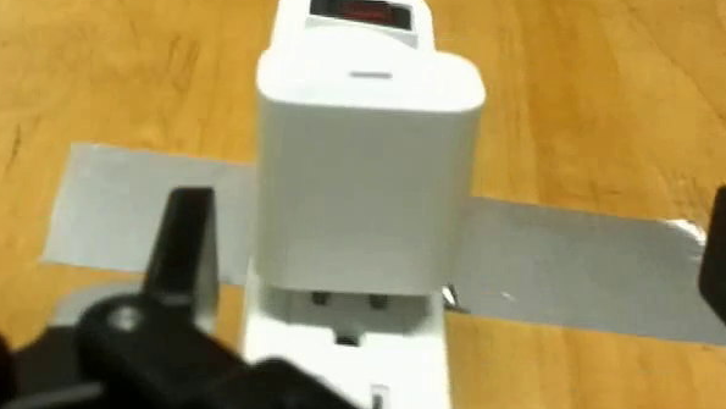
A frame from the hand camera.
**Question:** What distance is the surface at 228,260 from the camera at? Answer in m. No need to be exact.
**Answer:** 0.23 m

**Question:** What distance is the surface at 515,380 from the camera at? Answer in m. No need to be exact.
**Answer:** 0.22 m

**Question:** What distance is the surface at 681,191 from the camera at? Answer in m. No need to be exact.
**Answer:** 0.29 m

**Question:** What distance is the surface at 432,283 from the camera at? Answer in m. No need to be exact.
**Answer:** 0.18 m

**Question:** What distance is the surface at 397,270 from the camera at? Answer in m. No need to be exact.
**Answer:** 0.18 m

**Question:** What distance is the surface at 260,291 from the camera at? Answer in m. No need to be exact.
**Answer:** 0.19 m

